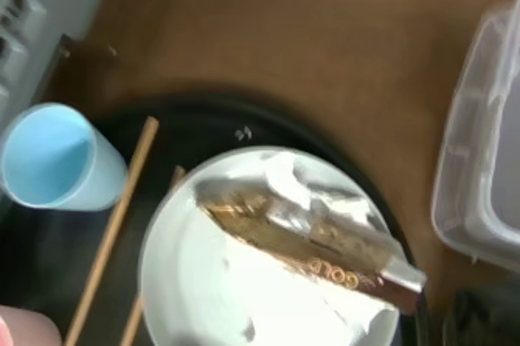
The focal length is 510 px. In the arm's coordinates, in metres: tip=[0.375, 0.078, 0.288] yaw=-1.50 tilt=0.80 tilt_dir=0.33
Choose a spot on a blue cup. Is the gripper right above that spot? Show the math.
Blue cup: pixel (61, 165)
Spot straight below the gripper: (306, 303)
Error right in the picture ≈ -0.185 m
Error up in the picture ≈ 0.102 m
Picture right, in the arm's axes = (cos(yaw), sin(yaw)) = (cos(-1.50), sin(-1.50)) = (0.071, -0.997)
Picture up, in the arm's axes = (-sin(yaw), cos(yaw)) = (0.997, 0.071)
Move = error right × picture right + error up × picture up = -0.185 × (0.071, -0.997) + 0.102 × (0.997, 0.071) = (0.089, 0.192) m
Target = tip + move = (0.375, 0.078) + (0.089, 0.192) = (0.464, 0.270) m
Distance to move = √(0.089² + 0.192²) = 0.212 m
Lined up (within 0.02 m)? 0.212 ≥ 0.02, so no
